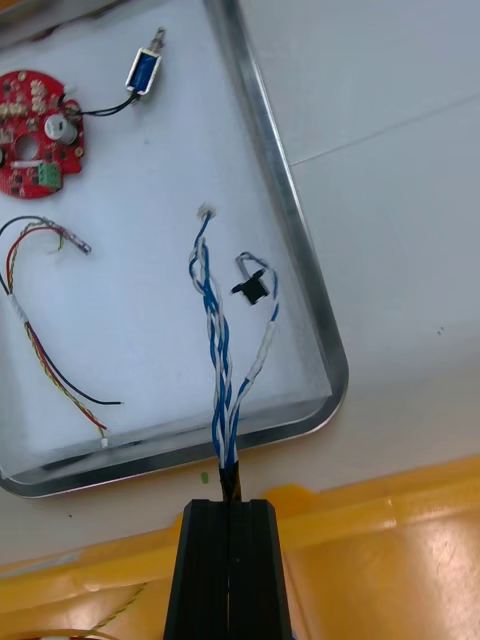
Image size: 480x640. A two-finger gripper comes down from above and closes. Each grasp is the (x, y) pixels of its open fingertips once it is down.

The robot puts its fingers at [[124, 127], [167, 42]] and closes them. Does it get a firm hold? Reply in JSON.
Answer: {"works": true}

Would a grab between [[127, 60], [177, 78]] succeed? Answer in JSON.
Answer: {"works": true}

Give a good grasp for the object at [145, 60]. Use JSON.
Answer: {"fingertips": [[123, 75], [170, 95]]}

